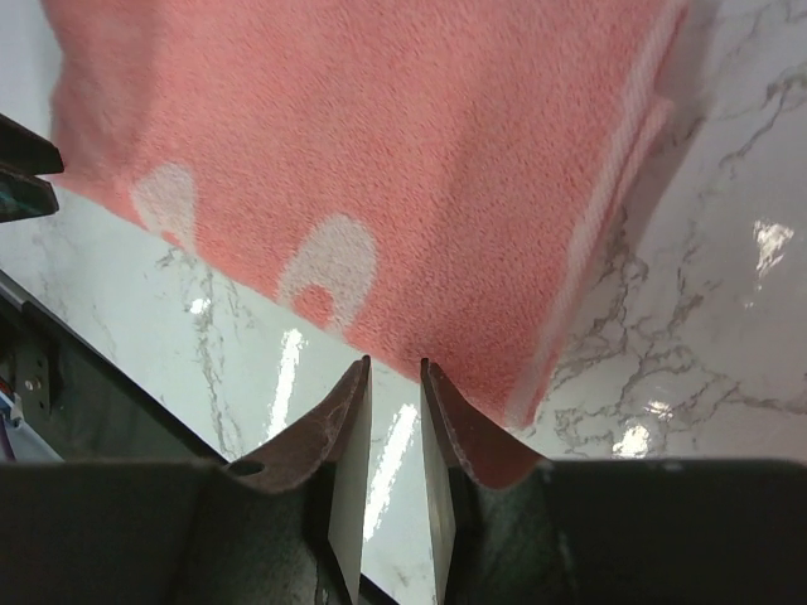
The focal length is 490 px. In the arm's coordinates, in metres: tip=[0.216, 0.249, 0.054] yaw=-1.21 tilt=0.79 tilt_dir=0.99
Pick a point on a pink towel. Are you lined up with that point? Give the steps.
Pink towel: pixel (410, 169)
Where the gripper would land if it went straight down: (420, 355)
Error right in the image ≈ -0.006 m
Error up in the image ≈ 0.059 m
Image right, in the arm's axes = (cos(yaw), sin(yaw)) = (cos(-1.21), sin(-1.21)) = (0.353, -0.936)
Image up, in the arm's axes = (-sin(yaw), cos(yaw)) = (0.936, 0.353)
Move = error right × image right + error up × image up = -0.006 × (0.353, -0.936) + 0.059 × (0.936, 0.353) = (0.053, 0.026) m
Goal = tip + move = (0.216, 0.249) + (0.053, 0.026) = (0.269, 0.275) m
Length of the move = √(0.053² + 0.026²) = 0.059 m
Lined up (within 0.02 m)? 0.059 ≥ 0.02, so no
